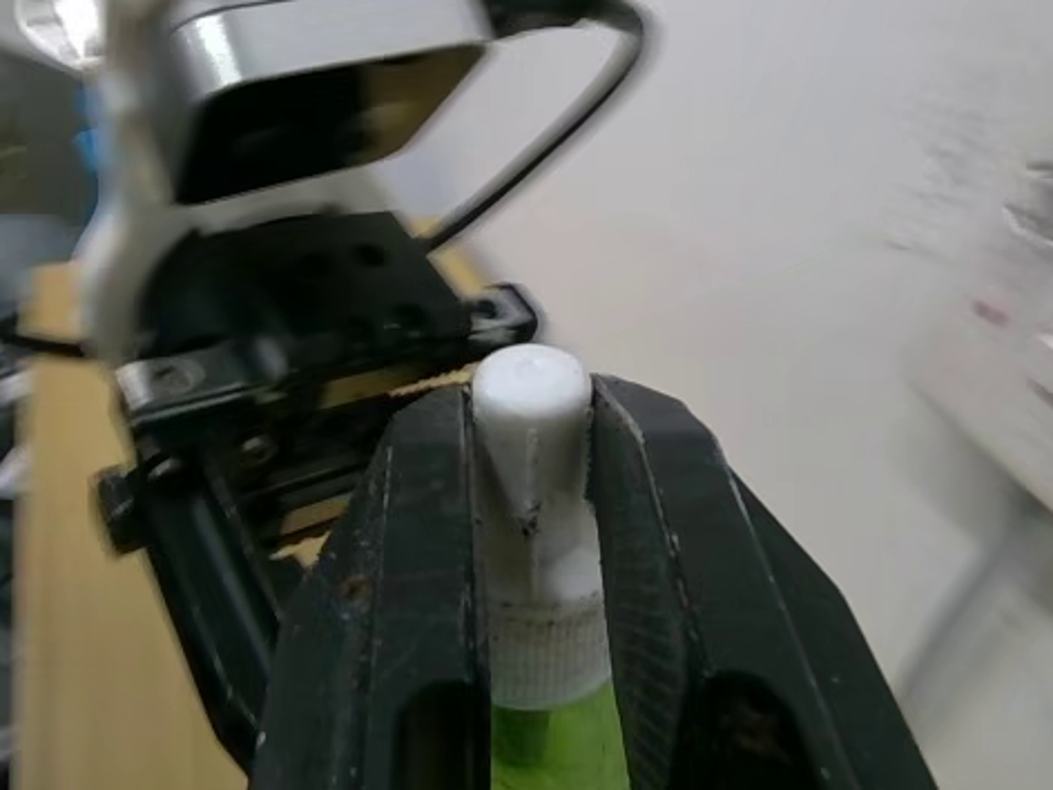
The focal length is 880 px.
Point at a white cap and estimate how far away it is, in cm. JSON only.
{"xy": [532, 389], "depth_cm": 9.4}
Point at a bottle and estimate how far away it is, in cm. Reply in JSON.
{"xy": [556, 721], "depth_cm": 10.6}
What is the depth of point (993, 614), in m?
0.271
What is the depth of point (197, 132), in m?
0.107
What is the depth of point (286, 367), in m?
0.140
